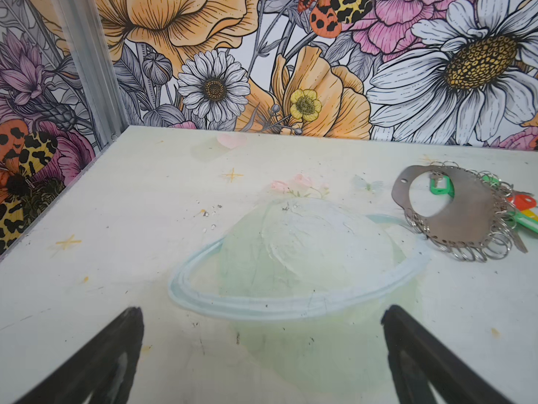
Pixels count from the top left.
The left-right offset of the ringed planet located at (x=294, y=259) with respect to the end effector is 3.4 cm right.
To be level with the ringed planet located at (x=294, y=259), the gripper must still advance 13.2 cm.
